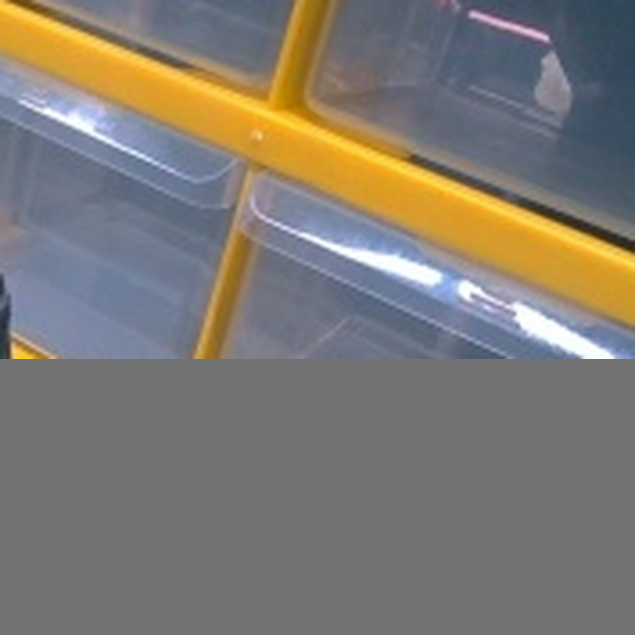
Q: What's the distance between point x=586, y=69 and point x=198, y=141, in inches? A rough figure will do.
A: 3 in
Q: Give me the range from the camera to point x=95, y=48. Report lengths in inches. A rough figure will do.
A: 7 in
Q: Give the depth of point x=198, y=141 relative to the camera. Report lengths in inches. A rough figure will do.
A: 7 in
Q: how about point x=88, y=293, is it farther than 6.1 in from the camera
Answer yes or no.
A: yes
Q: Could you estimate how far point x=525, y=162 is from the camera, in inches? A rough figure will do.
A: 6 in
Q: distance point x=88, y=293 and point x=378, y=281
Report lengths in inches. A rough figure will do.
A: 3 in
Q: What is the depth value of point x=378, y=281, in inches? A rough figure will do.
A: 6 in
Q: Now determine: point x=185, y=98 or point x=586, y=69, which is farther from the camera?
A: point x=185, y=98
